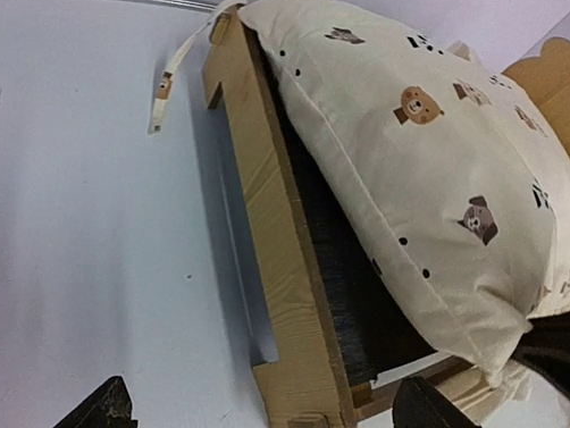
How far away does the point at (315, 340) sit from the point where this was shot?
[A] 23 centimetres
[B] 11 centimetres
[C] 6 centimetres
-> [A]
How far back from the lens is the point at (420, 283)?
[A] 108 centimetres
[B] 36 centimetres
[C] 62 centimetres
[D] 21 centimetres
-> [D]
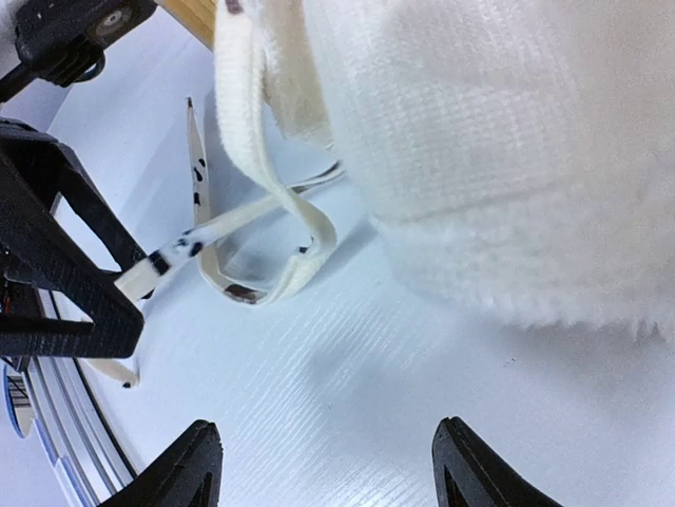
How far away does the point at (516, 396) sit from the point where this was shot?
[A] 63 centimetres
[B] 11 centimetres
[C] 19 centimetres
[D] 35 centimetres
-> [B]
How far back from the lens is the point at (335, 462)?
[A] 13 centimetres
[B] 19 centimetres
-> [A]
